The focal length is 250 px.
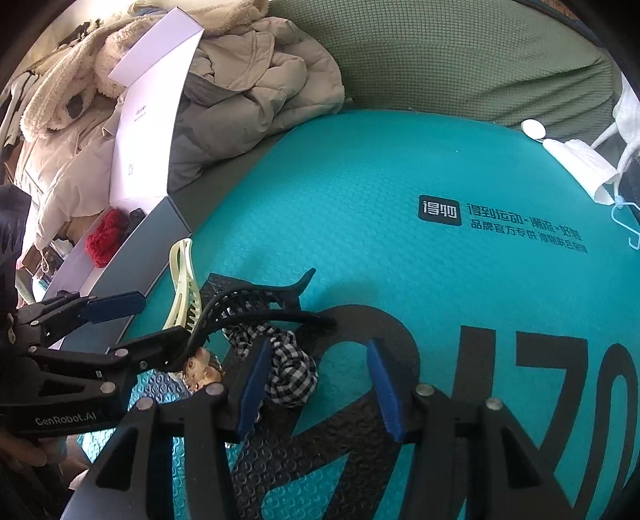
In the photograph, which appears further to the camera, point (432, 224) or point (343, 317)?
point (432, 224)

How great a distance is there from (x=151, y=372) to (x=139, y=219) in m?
0.216

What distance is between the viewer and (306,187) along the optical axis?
0.830 feet

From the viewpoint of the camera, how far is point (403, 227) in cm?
19.0

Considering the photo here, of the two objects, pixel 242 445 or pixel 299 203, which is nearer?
pixel 242 445

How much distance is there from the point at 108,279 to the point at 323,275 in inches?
7.94

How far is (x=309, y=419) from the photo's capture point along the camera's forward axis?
0.395 ft

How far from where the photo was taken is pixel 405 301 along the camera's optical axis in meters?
0.151

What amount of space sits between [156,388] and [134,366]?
7.8cm

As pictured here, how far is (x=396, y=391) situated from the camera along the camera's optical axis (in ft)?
0.254

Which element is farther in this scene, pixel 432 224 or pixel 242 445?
pixel 432 224

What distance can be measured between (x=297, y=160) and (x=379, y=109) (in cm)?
29.5

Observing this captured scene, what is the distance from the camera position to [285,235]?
21.2 centimetres

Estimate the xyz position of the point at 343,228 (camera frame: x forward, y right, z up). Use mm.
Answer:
(203, 21, 41)

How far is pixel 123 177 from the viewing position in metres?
0.260

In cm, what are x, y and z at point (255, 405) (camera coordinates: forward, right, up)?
(8.2, -2.4, -4.9)

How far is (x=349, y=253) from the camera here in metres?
0.185

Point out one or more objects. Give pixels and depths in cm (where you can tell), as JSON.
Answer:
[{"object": "folded mask", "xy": [580, 168]}, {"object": "beige coat", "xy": [257, 79], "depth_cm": 33.7}, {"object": "checked scrunchie", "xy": [289, 371], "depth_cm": 11.1}]
